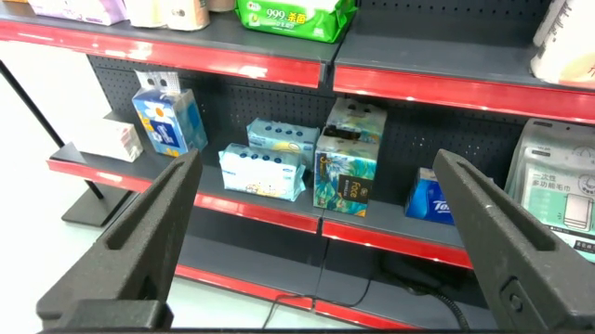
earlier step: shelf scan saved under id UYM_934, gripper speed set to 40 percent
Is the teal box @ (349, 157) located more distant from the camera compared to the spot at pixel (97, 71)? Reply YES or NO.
NO

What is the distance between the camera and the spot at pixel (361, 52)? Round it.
approximately 49 cm

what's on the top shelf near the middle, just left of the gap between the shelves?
a green pack of wipes

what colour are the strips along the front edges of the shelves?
the strips are shiny red.

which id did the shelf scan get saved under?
UYM_934

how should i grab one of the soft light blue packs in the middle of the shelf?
gently, without squashing it

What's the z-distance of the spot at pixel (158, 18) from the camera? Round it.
approximately 55 cm

